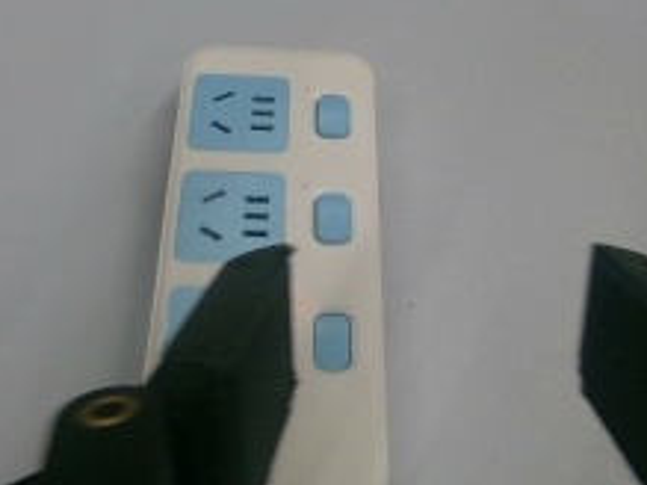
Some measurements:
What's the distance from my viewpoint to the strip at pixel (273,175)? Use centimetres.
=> 22.1 cm
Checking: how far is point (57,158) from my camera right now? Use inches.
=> 10.1 in
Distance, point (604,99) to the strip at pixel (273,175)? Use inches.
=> 6.4 in
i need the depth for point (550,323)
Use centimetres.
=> 23.2 cm
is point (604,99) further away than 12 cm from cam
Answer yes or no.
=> yes
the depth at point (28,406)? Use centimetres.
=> 21.4 cm
